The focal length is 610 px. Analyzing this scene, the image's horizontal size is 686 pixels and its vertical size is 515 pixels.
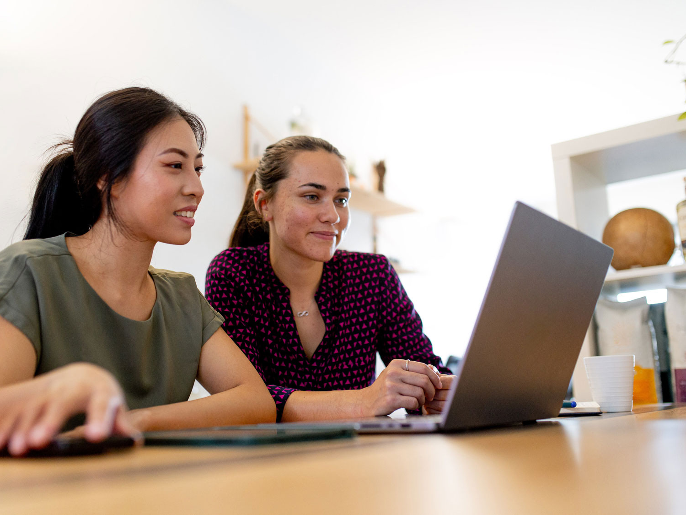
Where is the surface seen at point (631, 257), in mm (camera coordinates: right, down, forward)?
(882, 0, 1850)

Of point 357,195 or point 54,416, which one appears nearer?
point 54,416

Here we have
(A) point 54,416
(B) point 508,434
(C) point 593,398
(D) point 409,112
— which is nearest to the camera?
(A) point 54,416

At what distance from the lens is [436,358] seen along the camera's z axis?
5.16 ft

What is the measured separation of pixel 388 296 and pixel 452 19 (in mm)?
2705

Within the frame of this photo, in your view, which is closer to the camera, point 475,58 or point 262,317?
point 262,317

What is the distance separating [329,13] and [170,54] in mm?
1138

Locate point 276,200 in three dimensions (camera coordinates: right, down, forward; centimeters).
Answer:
(-18, -15, 163)

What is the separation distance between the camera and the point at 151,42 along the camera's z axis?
9.43 feet

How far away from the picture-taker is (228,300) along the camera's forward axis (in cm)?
140

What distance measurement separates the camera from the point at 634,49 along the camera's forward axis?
409 centimetres

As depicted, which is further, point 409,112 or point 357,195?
point 409,112

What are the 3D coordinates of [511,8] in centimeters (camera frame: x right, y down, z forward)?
(101, -149, 363)

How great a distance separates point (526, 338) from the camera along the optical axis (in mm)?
673

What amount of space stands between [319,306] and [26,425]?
3.81 feet

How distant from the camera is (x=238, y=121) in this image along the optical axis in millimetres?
3356

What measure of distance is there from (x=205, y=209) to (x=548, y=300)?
8.41 ft

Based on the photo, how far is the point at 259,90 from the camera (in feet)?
11.8

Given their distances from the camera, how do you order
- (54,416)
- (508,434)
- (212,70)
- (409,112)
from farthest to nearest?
(409,112), (212,70), (508,434), (54,416)

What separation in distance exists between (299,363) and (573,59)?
3.62 meters

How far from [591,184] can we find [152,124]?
1560 millimetres

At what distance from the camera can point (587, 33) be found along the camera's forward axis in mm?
3893

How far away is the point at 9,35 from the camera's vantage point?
228 cm
